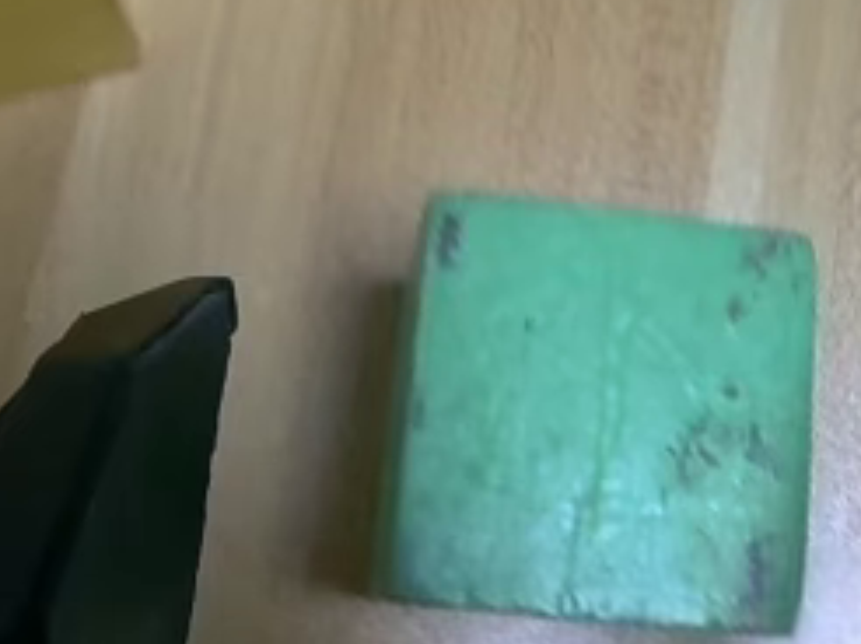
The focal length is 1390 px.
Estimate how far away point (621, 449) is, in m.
0.128
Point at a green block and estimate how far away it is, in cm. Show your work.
Pixel: (607, 369)
Edge pixels: (396, 393), (811, 436)
Apparent span = √((811 - 396)² + (436 - 393)²) = 417 px
Actual span ≈ 3.9 cm
Distance = focal length · actual span / apparent span = 1390 · 3.9 / 417 = 13.0 cm
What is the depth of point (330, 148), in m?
0.171
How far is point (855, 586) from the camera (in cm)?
16.6
